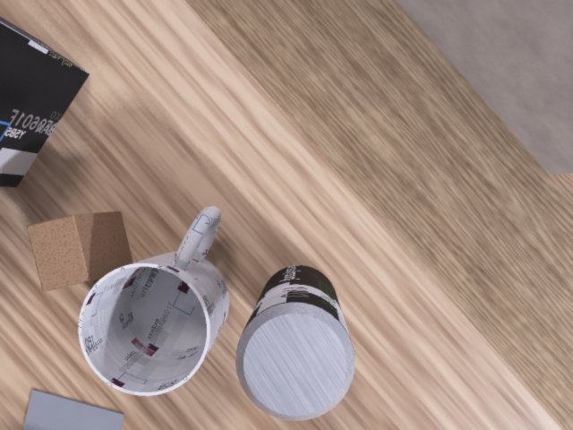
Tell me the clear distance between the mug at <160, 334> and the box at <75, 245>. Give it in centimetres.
0.5

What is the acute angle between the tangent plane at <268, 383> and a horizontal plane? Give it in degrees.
0

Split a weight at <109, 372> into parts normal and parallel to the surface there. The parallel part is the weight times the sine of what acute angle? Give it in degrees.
89

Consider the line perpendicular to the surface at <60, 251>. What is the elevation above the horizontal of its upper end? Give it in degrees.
90

